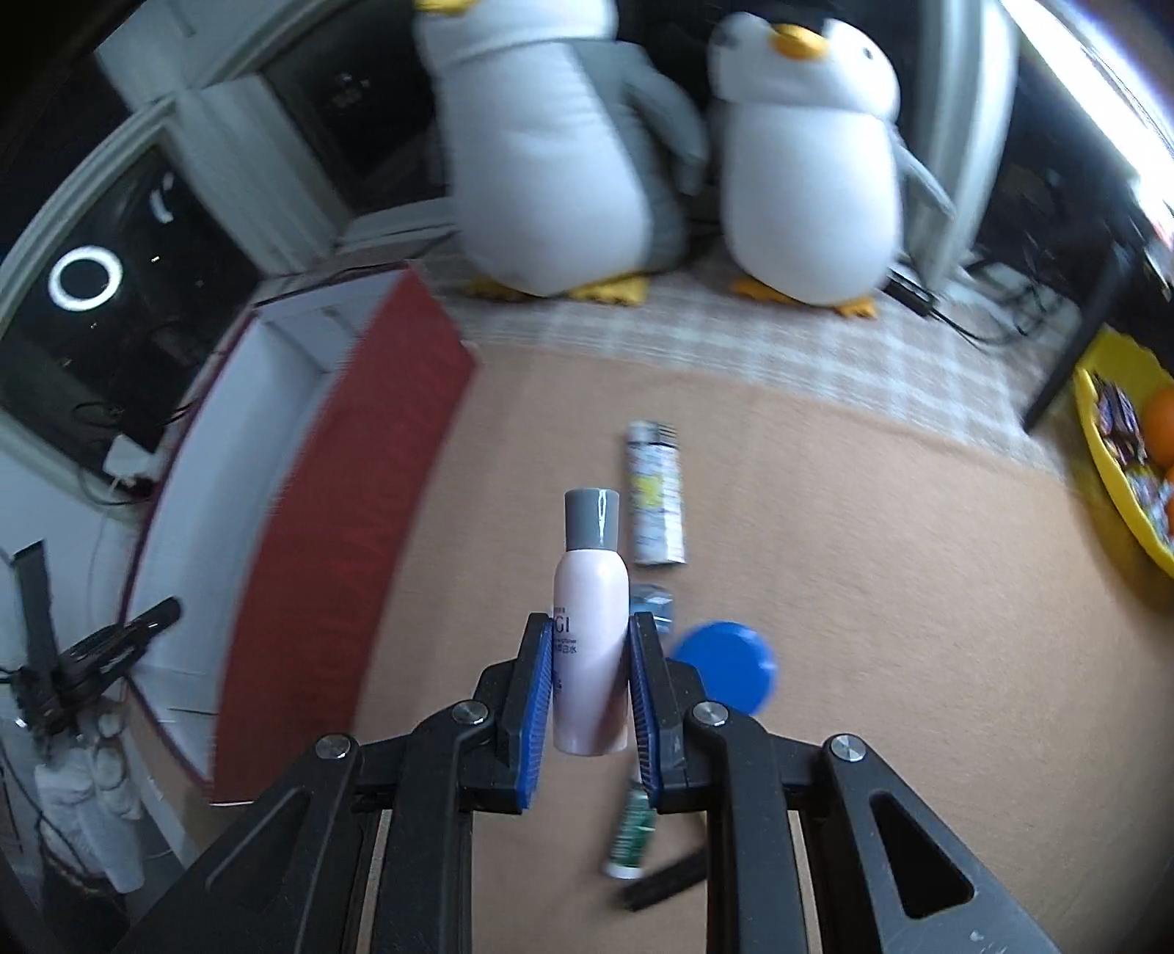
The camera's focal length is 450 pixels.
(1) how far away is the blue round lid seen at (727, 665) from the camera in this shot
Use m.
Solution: It's about 0.188 meters away.
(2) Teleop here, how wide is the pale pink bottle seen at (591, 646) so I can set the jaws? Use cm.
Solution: 1.9 centimeters, roughly.
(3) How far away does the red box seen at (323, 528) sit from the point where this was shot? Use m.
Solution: 0.199 meters from the camera.
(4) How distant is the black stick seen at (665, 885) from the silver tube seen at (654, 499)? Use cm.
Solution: Somewhere around 19.3 centimeters.
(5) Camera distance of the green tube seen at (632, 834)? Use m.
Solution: Depth: 0.165 meters.
